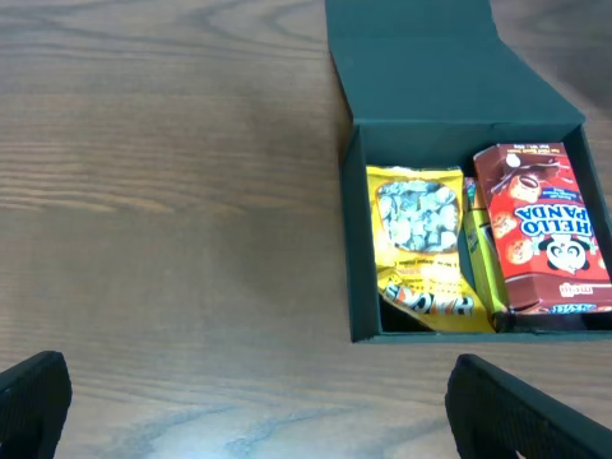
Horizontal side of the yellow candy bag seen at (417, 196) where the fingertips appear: left
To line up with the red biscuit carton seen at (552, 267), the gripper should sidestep right.
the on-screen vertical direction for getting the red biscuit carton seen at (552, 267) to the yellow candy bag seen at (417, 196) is up
